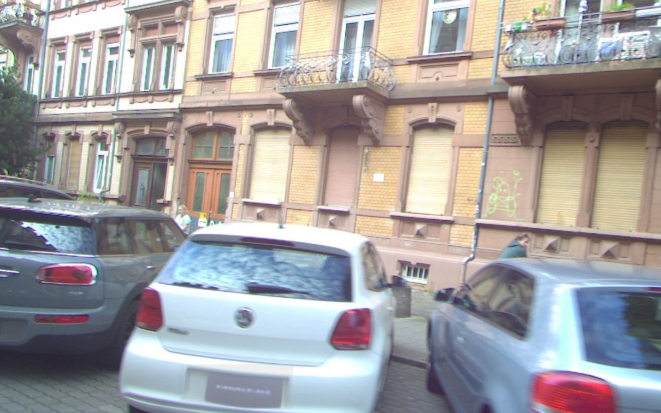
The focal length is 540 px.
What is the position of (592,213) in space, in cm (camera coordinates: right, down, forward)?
(526, 11, 1027)

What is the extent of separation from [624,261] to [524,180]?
8.57 ft

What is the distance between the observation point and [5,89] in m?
23.0

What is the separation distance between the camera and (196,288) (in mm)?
3292

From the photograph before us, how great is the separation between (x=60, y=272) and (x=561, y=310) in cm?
403

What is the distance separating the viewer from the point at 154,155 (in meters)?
20.2

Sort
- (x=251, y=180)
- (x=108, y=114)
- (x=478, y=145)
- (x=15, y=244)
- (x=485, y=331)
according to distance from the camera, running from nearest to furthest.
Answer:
(x=485, y=331)
(x=15, y=244)
(x=478, y=145)
(x=251, y=180)
(x=108, y=114)

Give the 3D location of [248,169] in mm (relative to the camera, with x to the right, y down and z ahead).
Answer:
(-2398, -1071, 16986)

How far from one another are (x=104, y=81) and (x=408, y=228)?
15183mm

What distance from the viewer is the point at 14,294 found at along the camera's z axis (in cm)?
464

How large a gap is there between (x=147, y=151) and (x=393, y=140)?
11.5 metres

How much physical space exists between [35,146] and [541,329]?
2672cm

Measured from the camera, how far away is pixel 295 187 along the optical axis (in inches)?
616

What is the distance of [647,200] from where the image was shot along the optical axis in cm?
958

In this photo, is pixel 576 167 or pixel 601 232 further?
pixel 576 167

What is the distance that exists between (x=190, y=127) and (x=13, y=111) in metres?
7.90

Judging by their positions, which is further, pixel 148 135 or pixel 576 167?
pixel 148 135

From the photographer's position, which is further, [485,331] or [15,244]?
[15,244]

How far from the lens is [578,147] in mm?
10757

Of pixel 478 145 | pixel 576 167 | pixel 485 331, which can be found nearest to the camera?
pixel 485 331

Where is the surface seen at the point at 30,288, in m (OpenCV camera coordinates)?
(-2.35, 0.64, 4.63)

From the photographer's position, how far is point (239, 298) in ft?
10.7

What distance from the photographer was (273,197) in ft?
53.9
